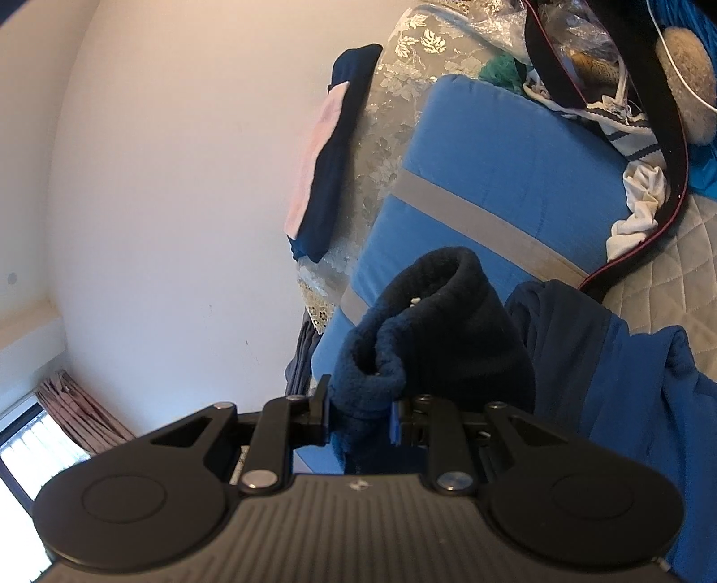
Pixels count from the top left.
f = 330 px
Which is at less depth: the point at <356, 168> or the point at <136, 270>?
the point at <356, 168>
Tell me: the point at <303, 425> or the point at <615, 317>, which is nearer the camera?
the point at <303, 425>
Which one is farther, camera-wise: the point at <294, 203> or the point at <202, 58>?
the point at <202, 58>
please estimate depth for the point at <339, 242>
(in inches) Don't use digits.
twenty-four inches
